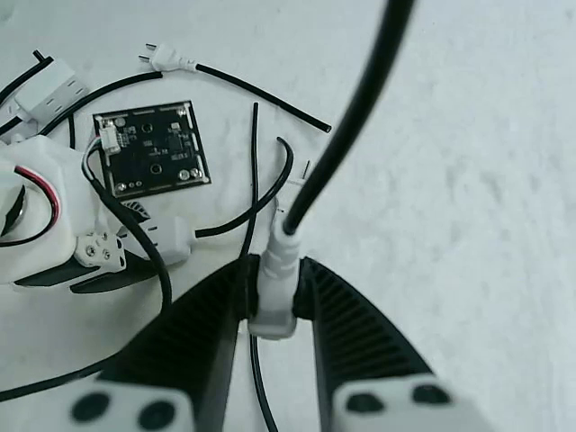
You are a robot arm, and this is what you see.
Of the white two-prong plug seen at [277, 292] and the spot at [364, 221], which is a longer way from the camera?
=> The spot at [364, 221] is deeper.
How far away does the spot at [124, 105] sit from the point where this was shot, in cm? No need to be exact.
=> 34 cm or so.
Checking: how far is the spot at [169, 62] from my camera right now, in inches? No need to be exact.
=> The camera is 13 in from the spot at [169, 62].
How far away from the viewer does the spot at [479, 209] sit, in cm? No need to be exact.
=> The spot at [479, 209] sits about 26 cm away.
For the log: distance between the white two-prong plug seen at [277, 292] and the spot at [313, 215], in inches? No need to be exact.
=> About 6 in apart.
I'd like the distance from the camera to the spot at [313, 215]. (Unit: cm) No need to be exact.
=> About 27 cm.
